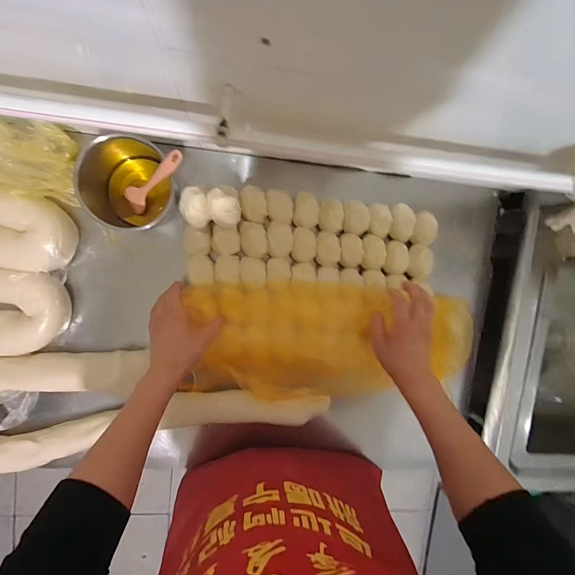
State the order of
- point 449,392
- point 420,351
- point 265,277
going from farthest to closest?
point 449,392 > point 265,277 > point 420,351

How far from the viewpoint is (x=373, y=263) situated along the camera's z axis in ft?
1.997

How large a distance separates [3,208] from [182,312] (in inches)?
12.57

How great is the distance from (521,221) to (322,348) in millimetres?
491

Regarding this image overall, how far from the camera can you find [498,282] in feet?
2.425

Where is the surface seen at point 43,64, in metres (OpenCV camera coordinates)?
(-0.388, -0.355, 0.523)

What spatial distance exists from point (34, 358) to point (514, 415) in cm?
88.1

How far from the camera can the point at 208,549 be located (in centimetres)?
36.1

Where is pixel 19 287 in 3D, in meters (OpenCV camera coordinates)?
(-0.424, 0.000, 0.520)

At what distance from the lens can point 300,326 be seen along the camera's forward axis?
23.43 inches

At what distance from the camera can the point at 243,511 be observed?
407mm

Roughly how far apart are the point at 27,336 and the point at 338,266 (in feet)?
1.743

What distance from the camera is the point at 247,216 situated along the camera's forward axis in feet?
1.855

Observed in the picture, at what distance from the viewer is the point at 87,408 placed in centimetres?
60.0

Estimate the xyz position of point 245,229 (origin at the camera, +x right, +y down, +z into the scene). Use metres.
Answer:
(-0.073, -0.099, 0.568)

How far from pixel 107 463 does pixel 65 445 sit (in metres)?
0.239

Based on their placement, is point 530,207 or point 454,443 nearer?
point 454,443

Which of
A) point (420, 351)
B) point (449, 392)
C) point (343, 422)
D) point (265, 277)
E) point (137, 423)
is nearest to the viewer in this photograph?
point (137, 423)

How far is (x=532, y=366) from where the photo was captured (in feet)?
2.083

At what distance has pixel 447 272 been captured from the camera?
721mm

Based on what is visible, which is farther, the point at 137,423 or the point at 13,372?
the point at 13,372

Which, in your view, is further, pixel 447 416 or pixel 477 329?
pixel 477 329

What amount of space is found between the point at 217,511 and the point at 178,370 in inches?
7.55
